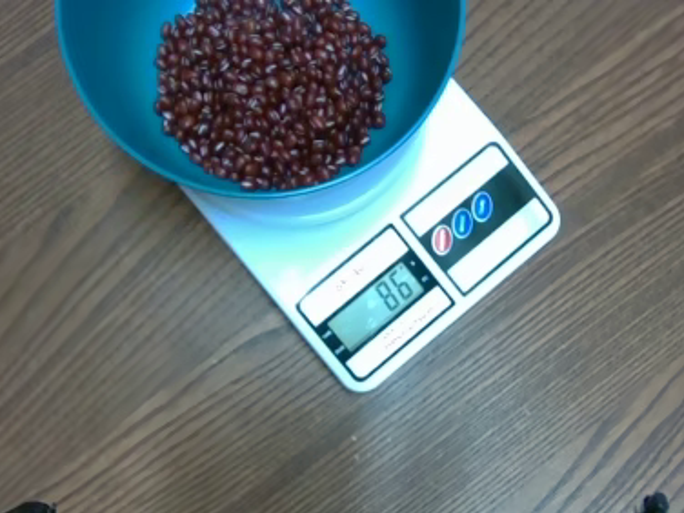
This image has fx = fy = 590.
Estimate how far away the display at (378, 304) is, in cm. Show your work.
Actual size ~ 5.1 cm
Edge pixels: (340, 337), (413, 275)
Size in pixels = sqrt((413 - 340)**2 + (337 - 275)**2) = 96 px
Distance from the camera = focal length * actual size / size in pixels = 590 * 5.1 / 96 = 31.3 cm
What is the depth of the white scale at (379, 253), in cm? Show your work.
Actual size ~ 15.1 cm
Edge pixels: (272, 295), (487, 119)
Size in pixels = sqrt((487 - 272)**2 + (295 - 119)**2) = 278 px
Distance from the camera = focal length * actual size / size in pixels = 590 * 15.1 / 278 = 32.0 cm
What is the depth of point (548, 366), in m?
0.334
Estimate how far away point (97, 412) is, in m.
0.324
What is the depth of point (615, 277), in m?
0.339
